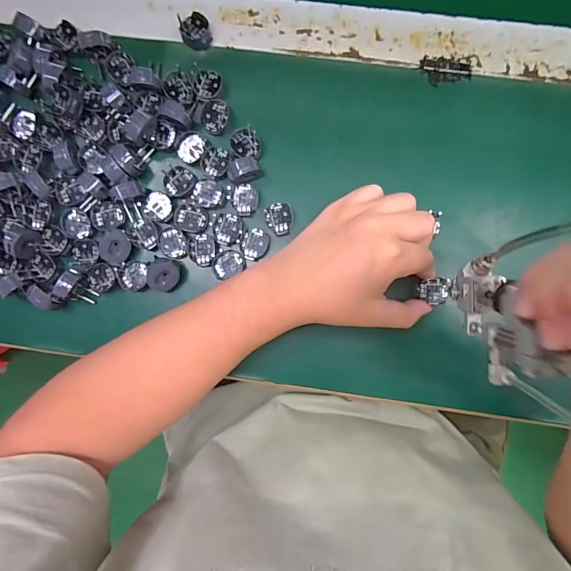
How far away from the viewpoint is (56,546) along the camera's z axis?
233mm

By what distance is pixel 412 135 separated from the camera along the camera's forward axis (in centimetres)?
34.4

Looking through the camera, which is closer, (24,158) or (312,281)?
(312,281)

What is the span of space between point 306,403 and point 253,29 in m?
0.36

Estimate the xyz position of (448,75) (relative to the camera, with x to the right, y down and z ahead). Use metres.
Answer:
(0.144, -0.185, 0.342)

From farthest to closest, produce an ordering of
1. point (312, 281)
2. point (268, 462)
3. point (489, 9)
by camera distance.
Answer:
point (489, 9), point (268, 462), point (312, 281)

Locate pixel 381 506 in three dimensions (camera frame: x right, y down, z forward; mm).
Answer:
(73, 170, 299)

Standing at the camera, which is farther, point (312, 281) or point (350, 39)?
point (350, 39)

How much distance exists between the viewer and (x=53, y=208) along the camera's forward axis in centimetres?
34.9

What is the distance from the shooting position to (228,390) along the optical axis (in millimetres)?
444

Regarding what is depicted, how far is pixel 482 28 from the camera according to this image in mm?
340

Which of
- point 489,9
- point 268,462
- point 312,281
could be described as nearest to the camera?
point 312,281

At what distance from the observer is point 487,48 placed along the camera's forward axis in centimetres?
34.0

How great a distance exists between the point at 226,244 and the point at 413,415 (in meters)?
0.28

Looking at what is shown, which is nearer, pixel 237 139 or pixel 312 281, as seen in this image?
pixel 312 281

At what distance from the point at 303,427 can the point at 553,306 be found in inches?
10.60

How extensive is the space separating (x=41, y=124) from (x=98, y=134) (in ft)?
0.17

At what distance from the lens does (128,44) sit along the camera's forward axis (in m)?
0.35

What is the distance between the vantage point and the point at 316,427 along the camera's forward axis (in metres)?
0.38

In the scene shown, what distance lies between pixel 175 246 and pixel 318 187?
0.451ft

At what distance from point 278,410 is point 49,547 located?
21.4 cm

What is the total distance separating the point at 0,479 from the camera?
0.25 meters

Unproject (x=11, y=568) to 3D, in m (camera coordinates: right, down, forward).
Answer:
(-0.150, 0.155, 0.213)
